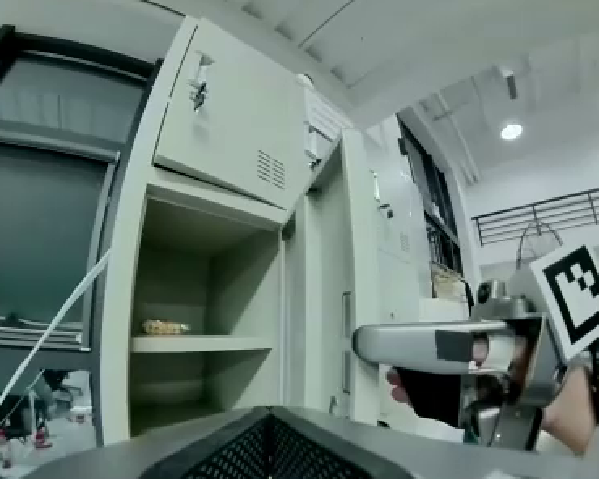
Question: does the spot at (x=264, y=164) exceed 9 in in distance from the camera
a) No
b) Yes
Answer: b) Yes

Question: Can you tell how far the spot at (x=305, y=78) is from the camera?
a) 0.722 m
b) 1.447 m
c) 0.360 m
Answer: a) 0.722 m

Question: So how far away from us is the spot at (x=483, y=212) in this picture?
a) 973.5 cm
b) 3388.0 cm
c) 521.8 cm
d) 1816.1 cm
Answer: c) 521.8 cm

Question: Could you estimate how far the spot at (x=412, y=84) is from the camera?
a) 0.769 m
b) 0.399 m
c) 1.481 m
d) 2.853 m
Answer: c) 1.481 m

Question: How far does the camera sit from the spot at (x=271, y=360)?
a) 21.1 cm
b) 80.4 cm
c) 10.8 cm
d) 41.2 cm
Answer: d) 41.2 cm

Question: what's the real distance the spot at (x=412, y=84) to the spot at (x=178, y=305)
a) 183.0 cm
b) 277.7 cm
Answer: a) 183.0 cm

